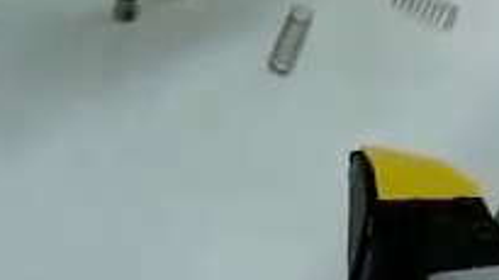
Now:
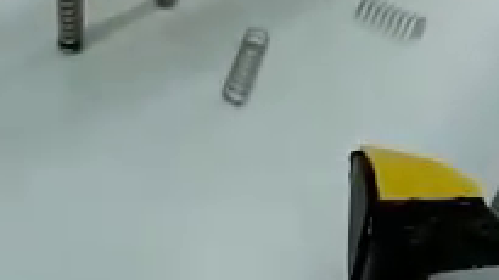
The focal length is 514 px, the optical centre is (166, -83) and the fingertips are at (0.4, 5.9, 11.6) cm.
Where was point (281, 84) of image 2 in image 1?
[323, 60]
